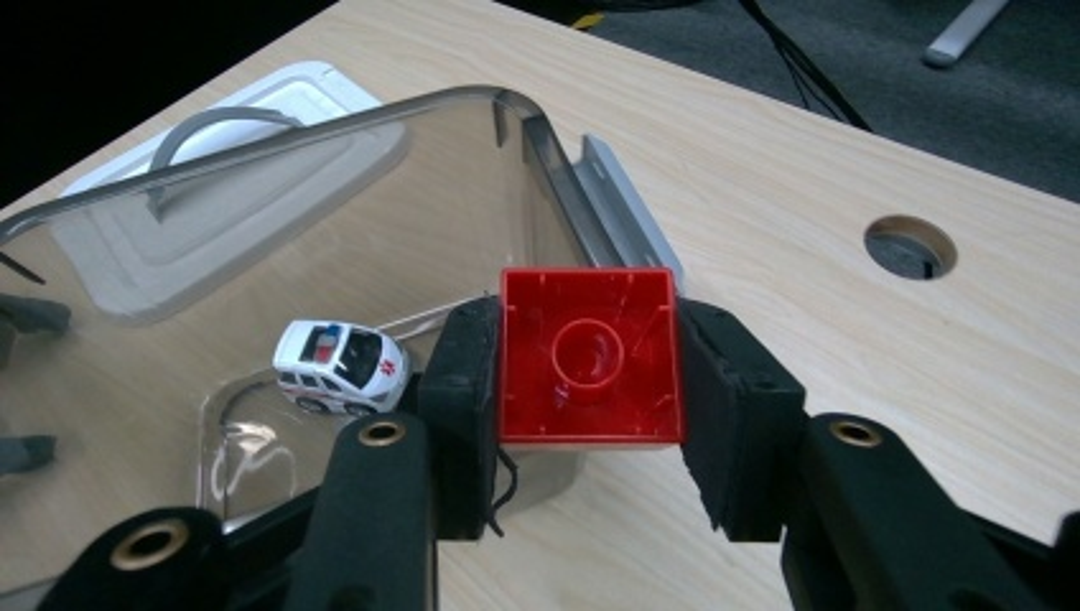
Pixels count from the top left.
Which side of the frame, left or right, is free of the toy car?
right
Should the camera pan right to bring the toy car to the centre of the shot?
no
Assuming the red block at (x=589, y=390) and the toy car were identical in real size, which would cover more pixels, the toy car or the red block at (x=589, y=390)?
the red block
